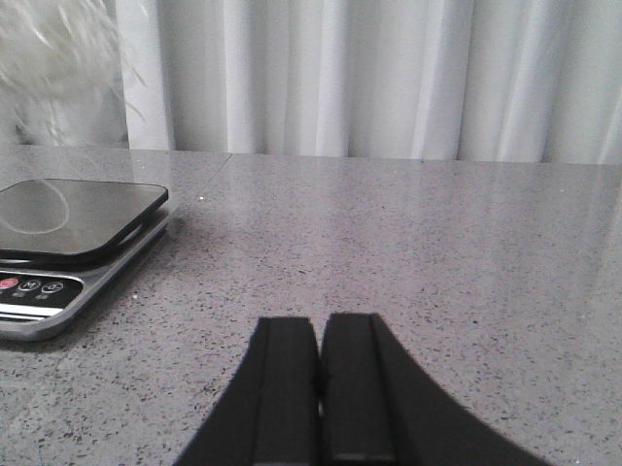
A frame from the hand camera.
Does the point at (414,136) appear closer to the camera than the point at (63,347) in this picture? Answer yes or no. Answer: no
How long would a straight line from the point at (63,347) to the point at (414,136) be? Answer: 54.9 centimetres
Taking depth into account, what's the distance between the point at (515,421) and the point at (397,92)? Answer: 53.0 centimetres
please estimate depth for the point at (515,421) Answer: 22.9 centimetres
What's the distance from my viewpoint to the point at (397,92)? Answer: 68.0 centimetres
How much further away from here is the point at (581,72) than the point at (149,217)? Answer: 27.1 centimetres
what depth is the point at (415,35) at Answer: 64.8 centimetres
